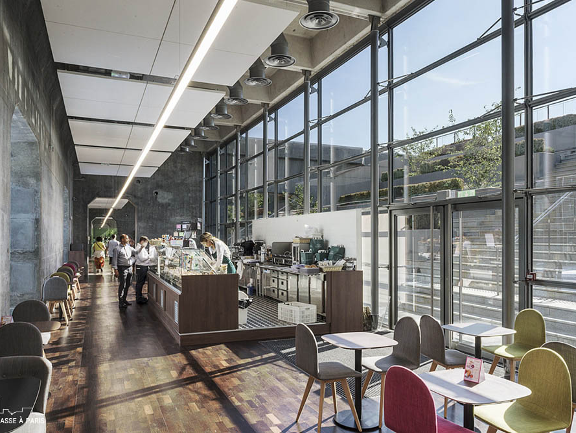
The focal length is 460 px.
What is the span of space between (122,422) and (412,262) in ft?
16.5

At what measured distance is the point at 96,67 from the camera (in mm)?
6700

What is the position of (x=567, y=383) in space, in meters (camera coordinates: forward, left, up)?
(2.91, -1.76, -1.05)

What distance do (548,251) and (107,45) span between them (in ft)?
19.5

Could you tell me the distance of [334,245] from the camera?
8791mm

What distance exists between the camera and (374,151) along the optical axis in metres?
7.92

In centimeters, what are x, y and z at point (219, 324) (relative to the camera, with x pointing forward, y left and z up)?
(679, 102, -161)

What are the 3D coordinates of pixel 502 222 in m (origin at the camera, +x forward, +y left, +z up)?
(5.59, -2.60, -0.08)

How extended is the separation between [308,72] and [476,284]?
6.32m

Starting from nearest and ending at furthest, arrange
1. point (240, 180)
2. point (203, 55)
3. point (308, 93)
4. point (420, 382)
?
point (420, 382) < point (203, 55) < point (308, 93) < point (240, 180)

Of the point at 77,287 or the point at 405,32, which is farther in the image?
the point at 77,287

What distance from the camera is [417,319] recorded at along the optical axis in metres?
7.32

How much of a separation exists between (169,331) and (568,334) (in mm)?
5530

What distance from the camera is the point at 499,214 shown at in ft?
19.4

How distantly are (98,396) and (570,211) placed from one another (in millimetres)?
5334

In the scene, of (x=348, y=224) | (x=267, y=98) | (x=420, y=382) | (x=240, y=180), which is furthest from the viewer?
(x=240, y=180)

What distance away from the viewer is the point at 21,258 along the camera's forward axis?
22.3 ft

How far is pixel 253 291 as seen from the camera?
11.4 metres

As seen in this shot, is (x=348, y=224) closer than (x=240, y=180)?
Yes

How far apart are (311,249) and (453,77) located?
4.06 metres

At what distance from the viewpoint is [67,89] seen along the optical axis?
7.33 metres

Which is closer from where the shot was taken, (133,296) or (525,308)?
(525,308)

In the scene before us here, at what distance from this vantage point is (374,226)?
7.81 meters
